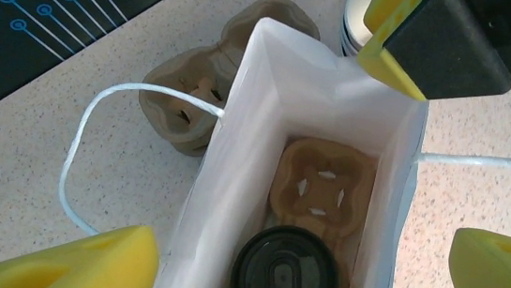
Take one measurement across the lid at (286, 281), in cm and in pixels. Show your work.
Real span ≈ 8.7 cm
Opposite edges: (232, 281), (338, 281)
Span in pixels = 338 - 232 = 106 px
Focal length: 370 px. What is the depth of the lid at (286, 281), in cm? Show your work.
Distance from the camera = focal length * real span / span in pixels = 370 * 8.7 / 106 = 30.4 cm
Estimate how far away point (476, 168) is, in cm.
43.6
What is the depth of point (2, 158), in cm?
49.3
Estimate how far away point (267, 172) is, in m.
0.369
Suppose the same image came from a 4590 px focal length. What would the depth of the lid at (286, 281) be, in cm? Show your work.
Distance from the camera = focal length * real span / span in pixels = 4590 * 8.7 / 106 = 376.7 cm
